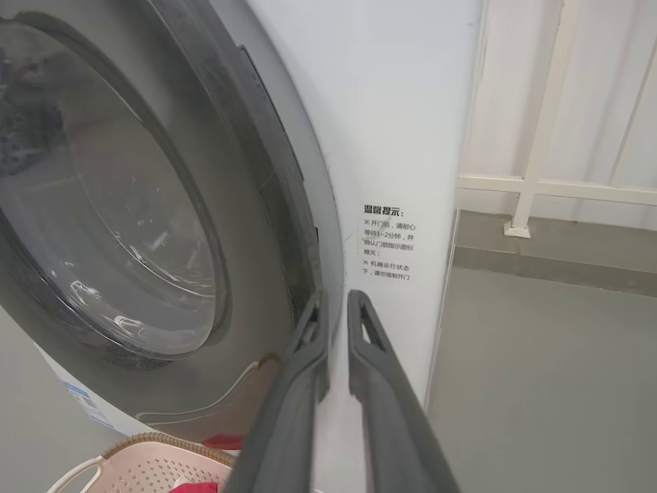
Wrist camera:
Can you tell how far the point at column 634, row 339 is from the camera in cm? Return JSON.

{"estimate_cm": 76.0}

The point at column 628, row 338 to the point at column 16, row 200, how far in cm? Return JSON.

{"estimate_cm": 115.9}

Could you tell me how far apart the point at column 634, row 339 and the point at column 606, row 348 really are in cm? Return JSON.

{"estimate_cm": 9.0}

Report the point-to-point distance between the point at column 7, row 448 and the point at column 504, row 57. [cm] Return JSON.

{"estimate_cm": 145.2}

